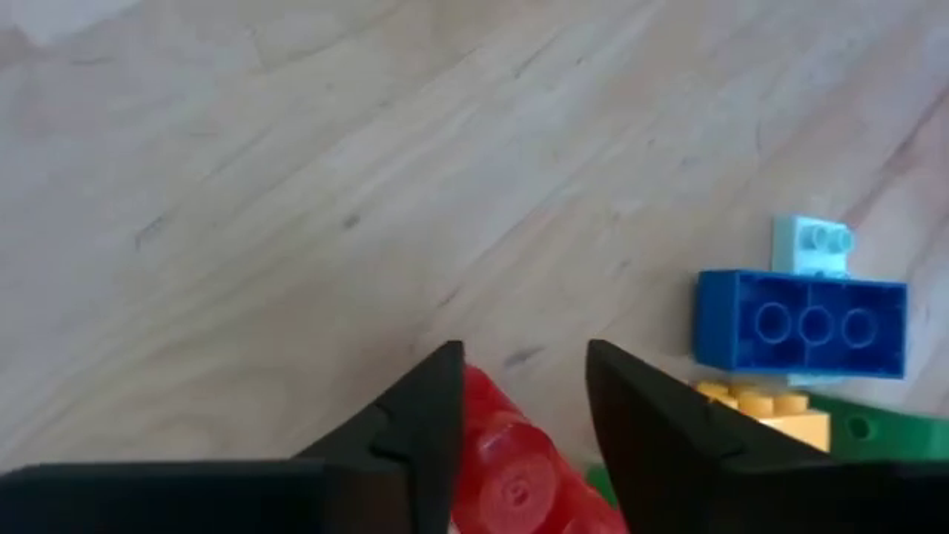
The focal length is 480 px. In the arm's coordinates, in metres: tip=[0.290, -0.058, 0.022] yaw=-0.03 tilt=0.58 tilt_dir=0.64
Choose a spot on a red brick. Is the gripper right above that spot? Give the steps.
Red brick: at (510, 463)
Where the gripper would land: (465, 339)
Gap right in the picture ≈ -0.014 m (measured in the arm's xy plane; from this camera angle, the point appears right of the landing spot)
Gap up in the picture ≈ -0.016 m
Picture right, in the arm's axes = (cos(yaw), sin(yaw)) = (cos(-0.03), sin(-0.03)) = (1.000, -0.030)
Picture up, in the arm's axes = (-sin(yaw), cos(yaw)) = (0.030, 1.000)
Move = gap right · picture right + gap up · picture up = -0.014 · (1.000, -0.030) + (-0.016) · (0.030, 1.000) = (-0.014, -0.016) m
Goal = tip + move = (0.290, -0.058) + (-0.014, -0.016) = (0.276, -0.074) m
Length of the move = √((-0.014)² + (-0.016)²) = 0.021 m
Lined up (within 0.02 m)? 0.021 ≥ 0.02, so no
